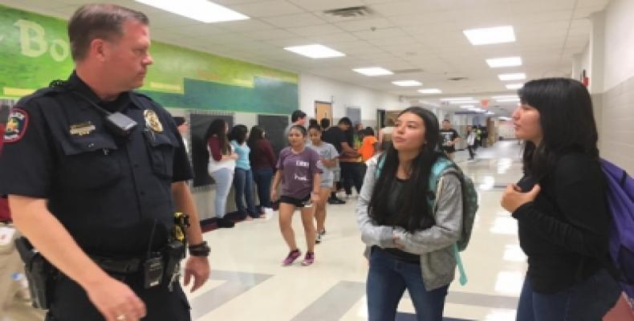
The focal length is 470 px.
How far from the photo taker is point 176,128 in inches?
65.2

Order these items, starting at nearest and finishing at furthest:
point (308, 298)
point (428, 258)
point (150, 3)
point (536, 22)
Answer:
1. point (428, 258)
2. point (308, 298)
3. point (150, 3)
4. point (536, 22)

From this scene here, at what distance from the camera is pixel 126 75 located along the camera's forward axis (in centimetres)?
136

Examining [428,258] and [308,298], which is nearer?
[428,258]

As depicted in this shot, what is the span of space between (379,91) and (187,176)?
49.4ft

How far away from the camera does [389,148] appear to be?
223 centimetres

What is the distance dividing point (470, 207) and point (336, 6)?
379 cm

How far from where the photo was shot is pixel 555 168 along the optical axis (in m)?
1.60

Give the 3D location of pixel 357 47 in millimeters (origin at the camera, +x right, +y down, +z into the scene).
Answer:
(691, -1923, 7980)

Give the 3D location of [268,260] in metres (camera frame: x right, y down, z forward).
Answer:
(-0.51, 1.06, 4.95)

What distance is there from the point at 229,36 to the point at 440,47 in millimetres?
3738

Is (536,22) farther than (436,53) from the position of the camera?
No

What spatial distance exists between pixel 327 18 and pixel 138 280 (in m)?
5.00

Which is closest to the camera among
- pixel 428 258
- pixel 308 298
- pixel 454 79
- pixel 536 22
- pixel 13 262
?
pixel 428 258

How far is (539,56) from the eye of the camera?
9.48 metres

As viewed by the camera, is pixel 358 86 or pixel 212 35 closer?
pixel 212 35

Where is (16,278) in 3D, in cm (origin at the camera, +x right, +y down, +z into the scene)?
(-180, 71, 280)

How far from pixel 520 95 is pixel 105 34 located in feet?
4.81

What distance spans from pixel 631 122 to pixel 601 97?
243cm

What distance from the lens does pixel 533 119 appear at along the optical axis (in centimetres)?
173

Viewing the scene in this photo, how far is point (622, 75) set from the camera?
464cm

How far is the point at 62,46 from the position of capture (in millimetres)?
5430

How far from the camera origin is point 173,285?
4.98 feet
